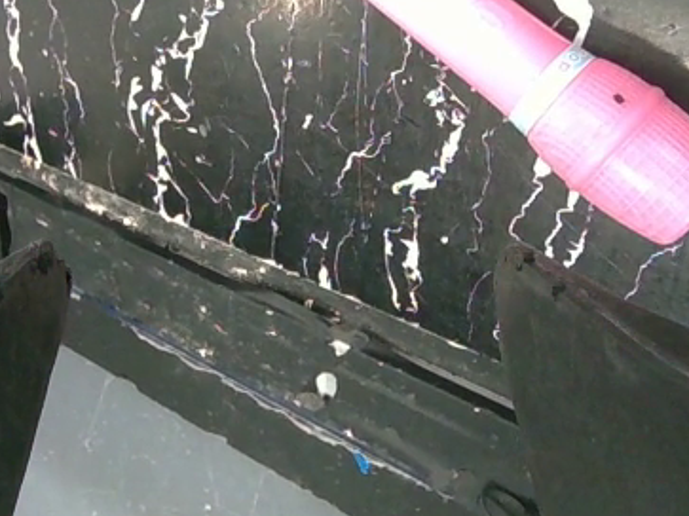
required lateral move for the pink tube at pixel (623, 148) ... right
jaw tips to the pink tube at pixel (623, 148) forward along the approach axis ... 3.1 inches
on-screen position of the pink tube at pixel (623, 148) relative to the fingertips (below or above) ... above
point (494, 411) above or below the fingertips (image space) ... below
